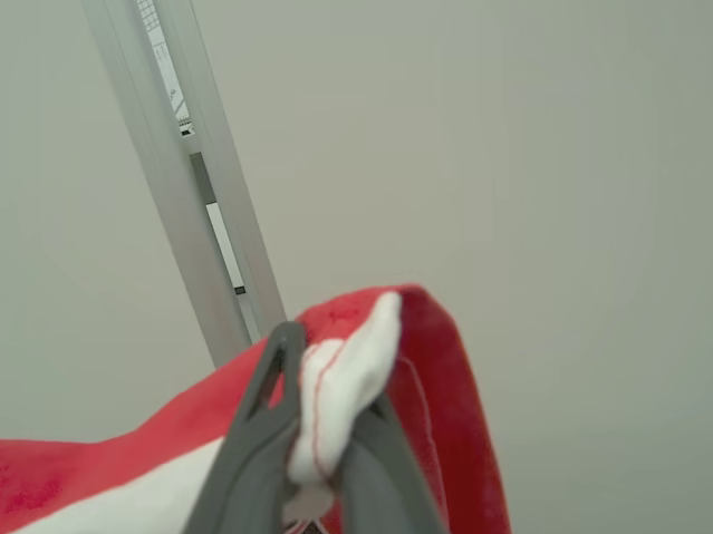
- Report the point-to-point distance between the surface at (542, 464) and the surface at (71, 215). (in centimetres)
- ~46.3 centimetres
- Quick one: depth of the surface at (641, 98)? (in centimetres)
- ~39.5 centimetres
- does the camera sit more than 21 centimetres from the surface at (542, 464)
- yes
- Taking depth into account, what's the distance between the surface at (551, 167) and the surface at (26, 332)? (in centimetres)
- ~49.9 centimetres
